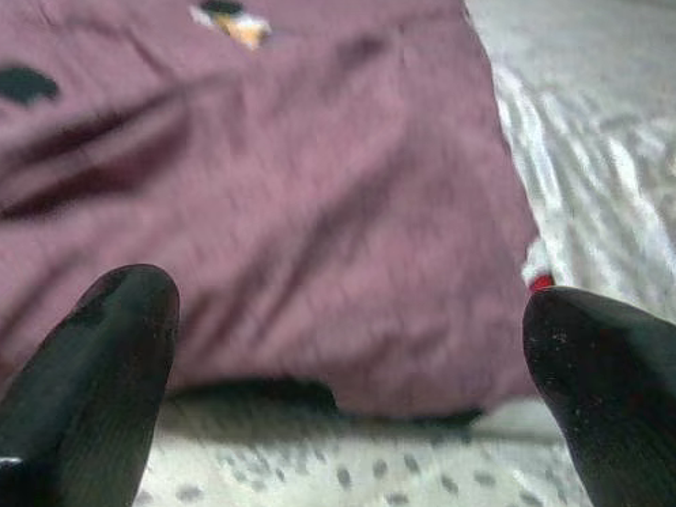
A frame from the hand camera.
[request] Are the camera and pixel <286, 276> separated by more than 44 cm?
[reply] no
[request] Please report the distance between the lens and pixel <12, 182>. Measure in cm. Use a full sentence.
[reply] The camera is separated from pixel <12, 182> by 20.0 cm.
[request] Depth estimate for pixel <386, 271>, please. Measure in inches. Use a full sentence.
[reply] Pixel <386, 271> is at a depth of 8.9 in.
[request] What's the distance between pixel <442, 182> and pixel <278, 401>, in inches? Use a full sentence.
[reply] The direct distance between pixel <442, 182> and pixel <278, 401> works out to 4.9 in.
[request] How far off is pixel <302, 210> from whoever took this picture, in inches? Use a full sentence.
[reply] From the lens, pixel <302, 210> is about 8.6 in away.
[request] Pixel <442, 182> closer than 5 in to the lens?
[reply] no
